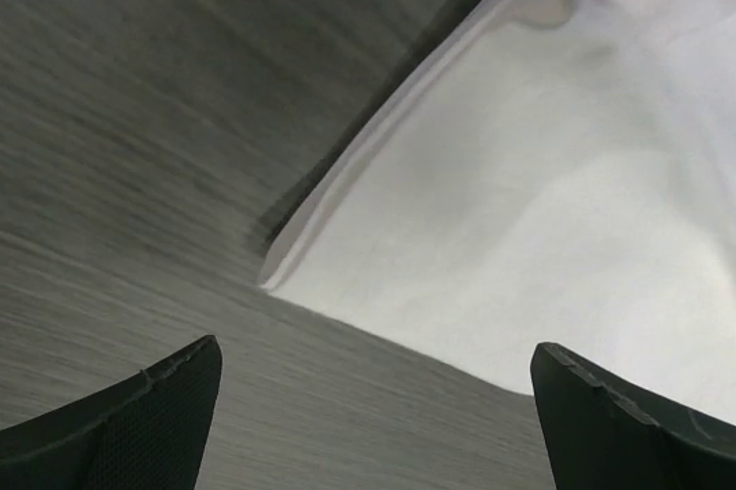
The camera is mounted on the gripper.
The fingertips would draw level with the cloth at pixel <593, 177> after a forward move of 61mm.
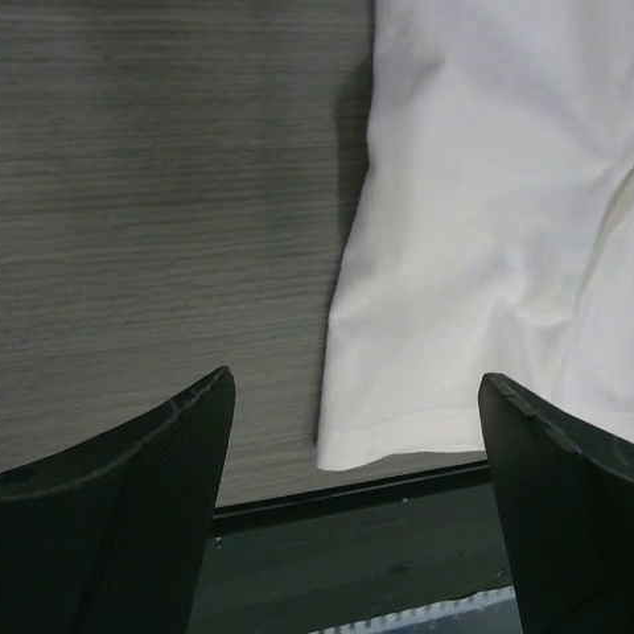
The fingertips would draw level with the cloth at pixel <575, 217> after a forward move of 112mm.
